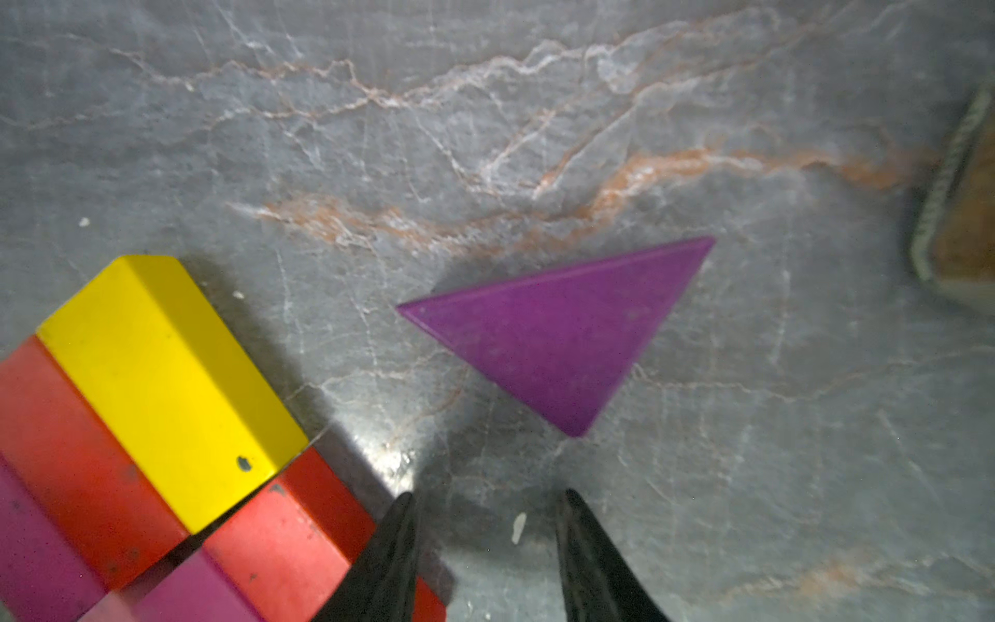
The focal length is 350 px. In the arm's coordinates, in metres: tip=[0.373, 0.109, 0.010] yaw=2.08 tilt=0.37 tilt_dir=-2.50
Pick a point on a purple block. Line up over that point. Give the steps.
Purple block: at (195, 594)
Where the gripper would land: (490, 501)
Gap right in the image ≈ -0.076 m
Gap up in the image ≈ -0.019 m
Image right, in the arm's axes = (cos(yaw), sin(yaw)) = (cos(2.08), sin(2.08)) = (-0.487, 0.873)
Image up, in the arm's axes = (-sin(yaw), cos(yaw)) = (-0.873, -0.487)
Move = gap right · image right + gap up · image up = -0.076 · (-0.487, 0.873) + (-0.019) · (-0.873, -0.487) = (0.054, -0.057) m
New position = tip + move = (0.373, 0.109) + (0.054, -0.057) = (0.427, 0.052) m
Distance to move = √(0.054² + (-0.057)²) = 0.079 m
Lined up before moving (within 0.02 m)? 0.079 ≥ 0.02, so no
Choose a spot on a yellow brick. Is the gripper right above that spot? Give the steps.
Yellow brick: at (140, 340)
Where the gripper would land: (490, 501)
Gap right in the image ≈ -0.084 m
Gap up in the image ≈ 0.043 m
Image right, in the arm's axes = (cos(yaw), sin(yaw)) = (cos(2.08), sin(2.08)) = (-0.487, 0.873)
Image up, in the arm's axes = (-sin(yaw), cos(yaw)) = (-0.873, -0.487)
Move = gap right · image right + gap up · image up = -0.084 · (-0.487, 0.873) + 0.043 · (-0.873, -0.487) = (0.003, -0.094) m
New position = tip + move = (0.373, 0.109) + (0.003, -0.094) = (0.376, 0.015) m
Distance to move = √(0.003² + (-0.094)²) = 0.094 m
Lined up (within 0.02 m)? 0.094 ≥ 0.02, so no
